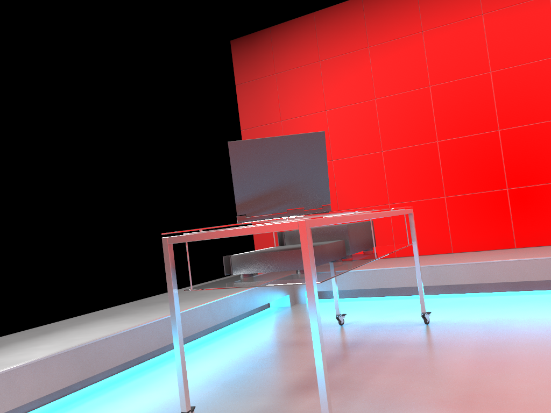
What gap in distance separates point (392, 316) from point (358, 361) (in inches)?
37.4

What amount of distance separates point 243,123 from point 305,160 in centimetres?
359

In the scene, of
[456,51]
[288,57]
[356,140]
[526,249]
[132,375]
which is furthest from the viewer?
[288,57]

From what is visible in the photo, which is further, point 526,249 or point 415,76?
point 415,76

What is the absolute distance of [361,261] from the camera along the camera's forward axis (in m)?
1.98

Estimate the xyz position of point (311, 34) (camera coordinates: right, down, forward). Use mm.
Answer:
(358, -1721, 4777)

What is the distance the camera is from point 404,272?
3599mm

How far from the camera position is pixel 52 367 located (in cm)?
197

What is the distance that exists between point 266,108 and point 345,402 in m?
3.74

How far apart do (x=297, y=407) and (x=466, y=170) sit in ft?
10.00

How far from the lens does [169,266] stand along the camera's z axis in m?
1.65

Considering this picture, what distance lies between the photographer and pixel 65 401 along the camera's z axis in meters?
2.14

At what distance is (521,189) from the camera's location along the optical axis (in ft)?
12.9

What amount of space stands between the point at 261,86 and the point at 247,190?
3.59 meters

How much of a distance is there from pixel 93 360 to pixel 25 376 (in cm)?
33

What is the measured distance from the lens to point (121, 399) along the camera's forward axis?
6.82 ft

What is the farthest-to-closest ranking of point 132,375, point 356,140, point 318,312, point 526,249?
point 356,140 → point 526,249 → point 132,375 → point 318,312

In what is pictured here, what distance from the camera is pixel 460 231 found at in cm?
416

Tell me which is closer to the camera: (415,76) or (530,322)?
(530,322)

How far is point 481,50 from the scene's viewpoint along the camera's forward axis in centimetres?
406

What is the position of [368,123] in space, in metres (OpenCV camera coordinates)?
(0.88, -0.79, 4.52)

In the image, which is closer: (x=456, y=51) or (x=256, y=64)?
(x=456, y=51)

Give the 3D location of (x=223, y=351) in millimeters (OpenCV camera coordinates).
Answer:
(-297, 823, 2698)
